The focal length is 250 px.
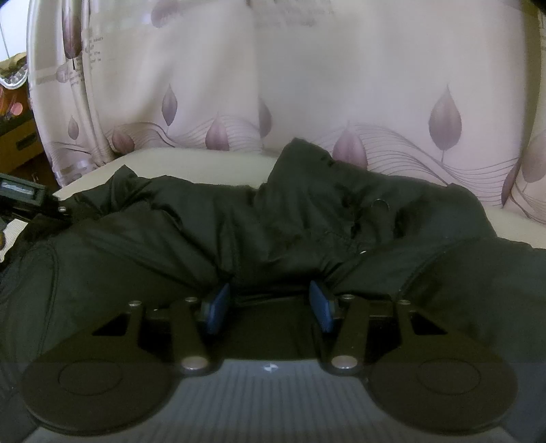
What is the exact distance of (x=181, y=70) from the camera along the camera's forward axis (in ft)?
1.403

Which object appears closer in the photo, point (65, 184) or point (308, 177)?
point (308, 177)

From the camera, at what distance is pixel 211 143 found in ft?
1.638

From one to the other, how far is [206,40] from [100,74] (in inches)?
11.00

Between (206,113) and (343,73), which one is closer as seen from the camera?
(343,73)

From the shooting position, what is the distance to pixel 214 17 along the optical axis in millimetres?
338

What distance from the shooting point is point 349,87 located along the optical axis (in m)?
0.319

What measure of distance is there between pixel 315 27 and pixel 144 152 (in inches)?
18.36

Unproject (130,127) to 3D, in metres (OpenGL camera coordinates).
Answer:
(-0.343, 0.261, -0.537)

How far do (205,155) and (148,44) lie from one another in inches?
11.94

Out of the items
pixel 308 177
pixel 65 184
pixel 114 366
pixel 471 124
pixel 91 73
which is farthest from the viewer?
pixel 65 184

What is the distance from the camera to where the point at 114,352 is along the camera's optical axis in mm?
53

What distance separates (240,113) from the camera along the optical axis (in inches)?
16.88

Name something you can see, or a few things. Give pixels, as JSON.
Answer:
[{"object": "large black garment", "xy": [307, 225]}]

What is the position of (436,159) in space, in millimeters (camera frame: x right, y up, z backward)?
(264, 111, -321)

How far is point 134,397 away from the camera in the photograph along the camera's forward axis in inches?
1.62

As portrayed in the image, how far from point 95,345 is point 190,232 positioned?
4.64 inches

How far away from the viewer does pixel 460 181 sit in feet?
1.035
